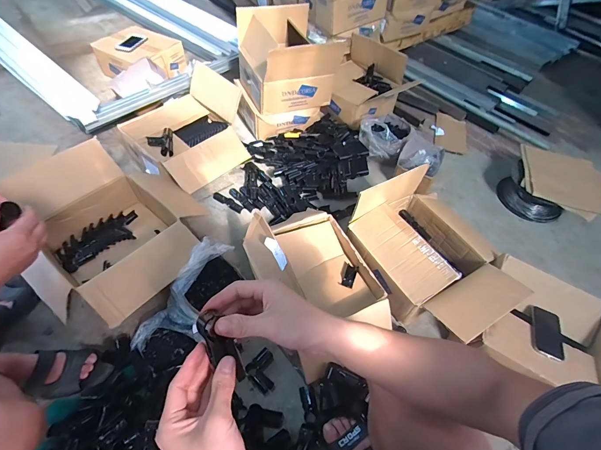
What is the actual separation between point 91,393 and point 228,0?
2296 millimetres

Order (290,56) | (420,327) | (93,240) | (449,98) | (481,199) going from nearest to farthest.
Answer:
1. (420,327)
2. (93,240)
3. (290,56)
4. (481,199)
5. (449,98)

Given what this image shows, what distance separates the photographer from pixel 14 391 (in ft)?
1.638

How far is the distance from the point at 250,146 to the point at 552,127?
146.1cm

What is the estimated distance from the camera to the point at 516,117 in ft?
5.214

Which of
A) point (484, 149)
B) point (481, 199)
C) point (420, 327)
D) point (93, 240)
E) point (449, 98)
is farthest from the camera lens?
point (449, 98)

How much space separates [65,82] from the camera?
4.004ft

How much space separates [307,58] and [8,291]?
3.807 feet

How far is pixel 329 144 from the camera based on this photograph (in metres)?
1.276

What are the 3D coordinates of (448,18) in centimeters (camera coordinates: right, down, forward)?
(80.0, -110.6, 175.7)

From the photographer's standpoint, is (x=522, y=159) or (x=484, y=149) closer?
(x=522, y=159)

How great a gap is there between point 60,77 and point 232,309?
134.2 centimetres

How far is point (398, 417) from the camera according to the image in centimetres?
39.5

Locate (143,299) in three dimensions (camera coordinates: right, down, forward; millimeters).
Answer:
(-410, 197, 827)

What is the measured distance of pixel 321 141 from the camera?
1.283 m

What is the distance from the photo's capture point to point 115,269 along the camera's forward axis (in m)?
0.832

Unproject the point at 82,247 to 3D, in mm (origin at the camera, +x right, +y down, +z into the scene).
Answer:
(-660, 71, 973)

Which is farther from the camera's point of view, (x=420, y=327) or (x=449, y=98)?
(x=449, y=98)

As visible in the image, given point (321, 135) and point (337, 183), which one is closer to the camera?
point (337, 183)

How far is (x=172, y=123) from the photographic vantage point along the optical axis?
4.029 feet

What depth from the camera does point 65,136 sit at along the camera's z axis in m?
1.352

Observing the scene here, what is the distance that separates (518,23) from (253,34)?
188.3 centimetres

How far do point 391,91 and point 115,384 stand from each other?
4.864 feet
